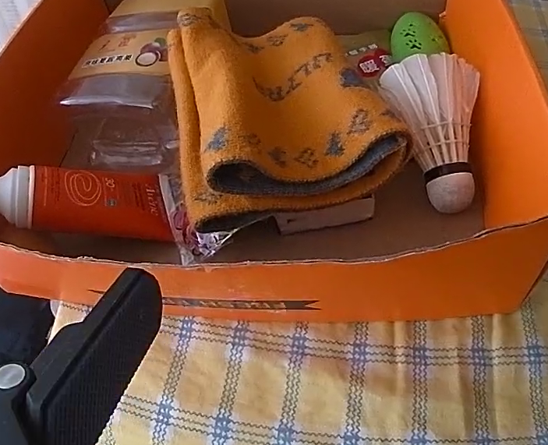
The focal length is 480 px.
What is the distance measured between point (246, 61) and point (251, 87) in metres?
0.026

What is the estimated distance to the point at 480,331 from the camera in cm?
22.0

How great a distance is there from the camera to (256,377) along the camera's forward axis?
224mm

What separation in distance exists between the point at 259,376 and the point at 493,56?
20.8 cm

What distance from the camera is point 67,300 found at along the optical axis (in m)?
0.234

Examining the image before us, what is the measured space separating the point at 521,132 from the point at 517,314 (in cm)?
9.4

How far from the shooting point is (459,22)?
0.292m

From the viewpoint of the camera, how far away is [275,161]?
0.214 m

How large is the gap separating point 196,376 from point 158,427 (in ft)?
0.109

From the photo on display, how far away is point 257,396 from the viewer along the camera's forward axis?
0.716ft

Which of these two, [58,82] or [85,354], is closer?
[85,354]

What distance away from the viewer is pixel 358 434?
7.87 inches

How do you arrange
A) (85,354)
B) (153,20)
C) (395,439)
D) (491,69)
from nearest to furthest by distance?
(85,354) → (395,439) → (491,69) → (153,20)

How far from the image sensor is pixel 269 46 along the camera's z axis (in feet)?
0.927

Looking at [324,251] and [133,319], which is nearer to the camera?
[133,319]

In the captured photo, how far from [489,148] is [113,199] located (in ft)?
0.683

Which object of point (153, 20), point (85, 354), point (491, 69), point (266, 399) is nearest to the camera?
point (85, 354)

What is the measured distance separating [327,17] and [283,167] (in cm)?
19.0

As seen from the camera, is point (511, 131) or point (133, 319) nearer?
point (133, 319)

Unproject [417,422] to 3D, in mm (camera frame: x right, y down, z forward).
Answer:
(60, 93, 197)

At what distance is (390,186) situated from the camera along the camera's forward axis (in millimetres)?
273

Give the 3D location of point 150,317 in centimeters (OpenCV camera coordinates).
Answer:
(-2.8, 2.2, 10.4)

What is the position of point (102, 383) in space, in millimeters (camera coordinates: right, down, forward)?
(-33, 31, 84)
